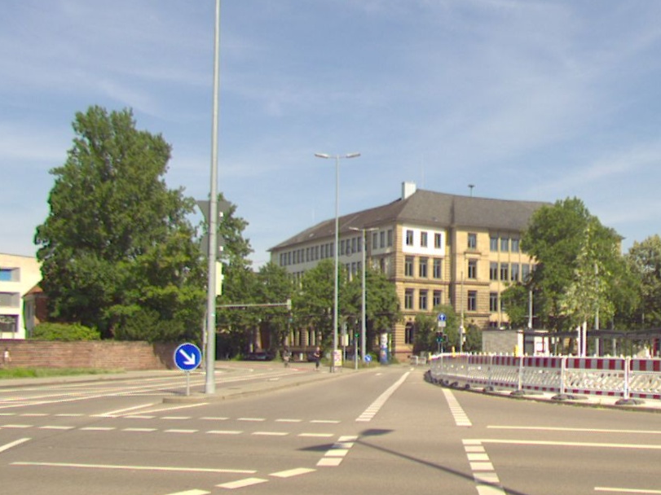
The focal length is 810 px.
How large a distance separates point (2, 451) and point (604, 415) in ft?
36.2

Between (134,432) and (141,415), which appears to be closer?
(134,432)

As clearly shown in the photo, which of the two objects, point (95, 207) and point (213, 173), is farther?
point (95, 207)

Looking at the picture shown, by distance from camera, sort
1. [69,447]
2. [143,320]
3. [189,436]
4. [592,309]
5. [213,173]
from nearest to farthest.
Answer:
[69,447], [189,436], [213,173], [592,309], [143,320]

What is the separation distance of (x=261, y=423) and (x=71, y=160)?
224ft

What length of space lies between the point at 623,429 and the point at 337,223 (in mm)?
35145

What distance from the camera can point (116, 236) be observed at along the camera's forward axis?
73727 mm

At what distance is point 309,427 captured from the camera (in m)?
12.8

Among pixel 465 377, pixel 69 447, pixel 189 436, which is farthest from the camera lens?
pixel 465 377

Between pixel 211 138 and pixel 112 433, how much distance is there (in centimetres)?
954

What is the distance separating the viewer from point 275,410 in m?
16.5

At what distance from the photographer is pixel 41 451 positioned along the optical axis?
1076 centimetres

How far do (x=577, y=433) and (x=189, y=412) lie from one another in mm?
7655

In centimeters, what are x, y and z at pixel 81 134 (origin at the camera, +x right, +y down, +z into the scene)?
(-2130, -940, 7553)

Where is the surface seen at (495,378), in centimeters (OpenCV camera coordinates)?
(490, 375, 2340)

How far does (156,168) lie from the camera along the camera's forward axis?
7705cm

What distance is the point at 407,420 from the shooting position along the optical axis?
46.4 feet

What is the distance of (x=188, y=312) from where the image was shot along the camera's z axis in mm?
70480

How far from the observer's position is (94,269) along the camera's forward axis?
73.9 m

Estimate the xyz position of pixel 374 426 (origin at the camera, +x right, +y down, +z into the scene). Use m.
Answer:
(0.74, 2.84, 13.15)

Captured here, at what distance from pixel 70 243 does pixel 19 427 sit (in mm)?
64641

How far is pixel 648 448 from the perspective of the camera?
1008cm
